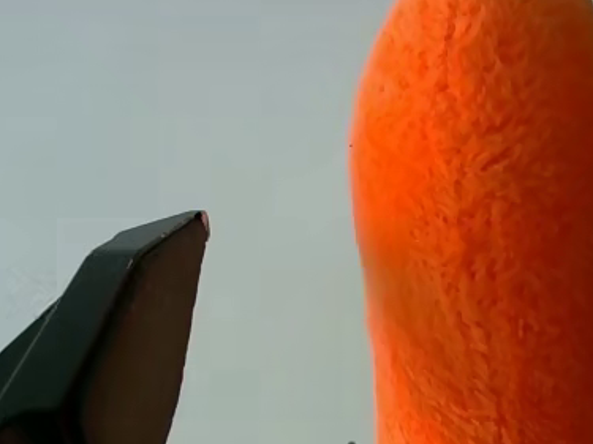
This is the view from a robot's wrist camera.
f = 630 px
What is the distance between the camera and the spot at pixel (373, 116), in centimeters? 8.1 centimetres
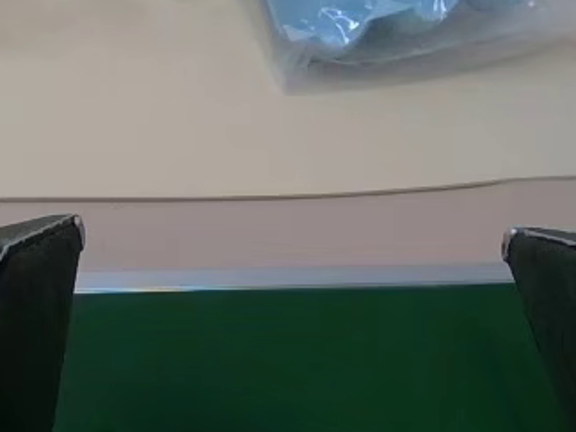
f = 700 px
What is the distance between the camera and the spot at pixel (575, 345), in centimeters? 8.6 centimetres
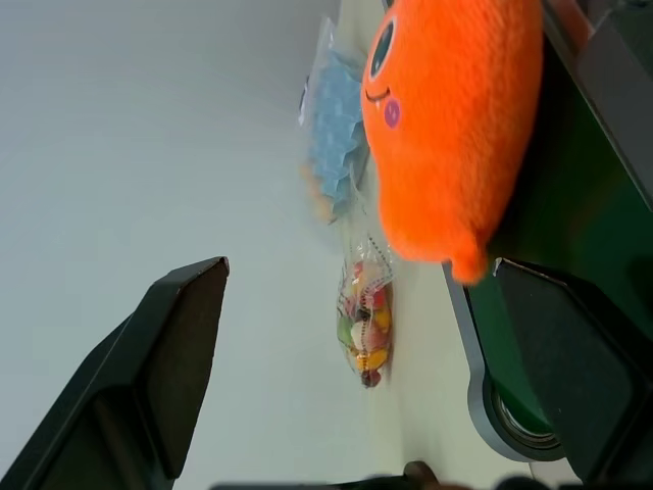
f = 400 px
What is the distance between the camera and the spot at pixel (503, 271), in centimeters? 9.9 centimetres
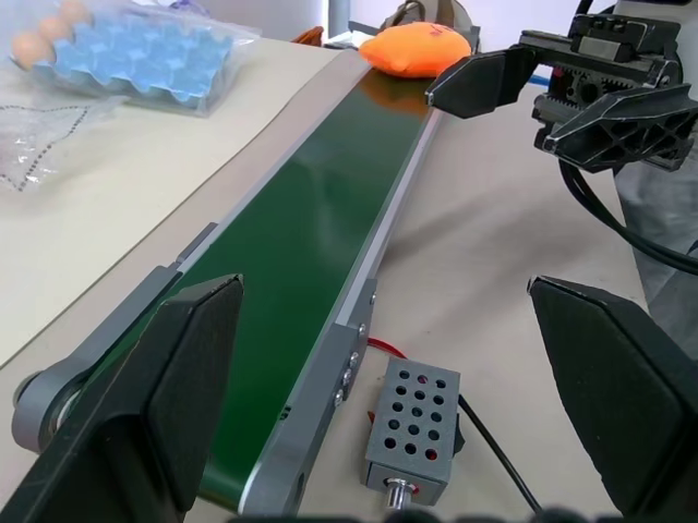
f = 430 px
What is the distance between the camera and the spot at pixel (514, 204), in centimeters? 39.0 centimetres
